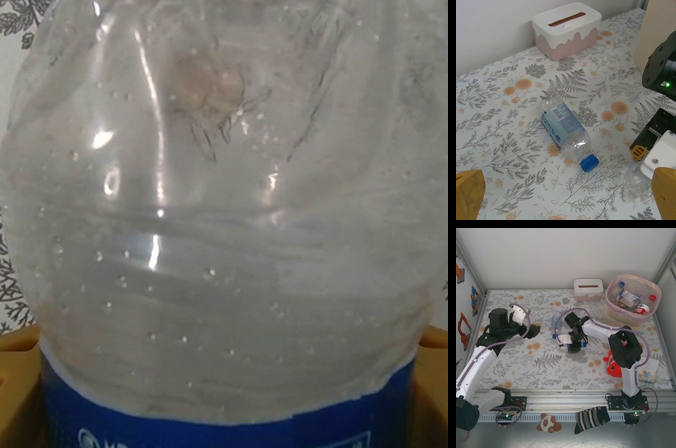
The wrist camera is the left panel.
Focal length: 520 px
Is the blue label near 221,444 less than 1 inch away from the gripper tips or not? Yes or no?
Answer: No
